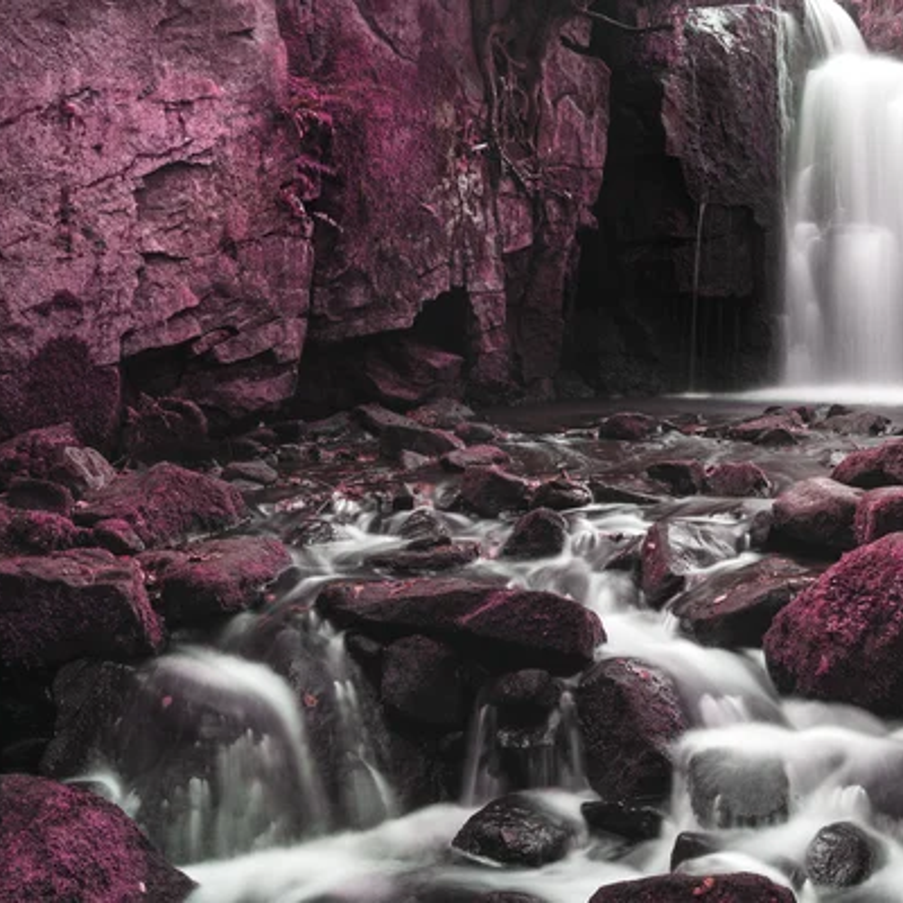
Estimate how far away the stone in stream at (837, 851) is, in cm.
425.8
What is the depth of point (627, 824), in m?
4.734
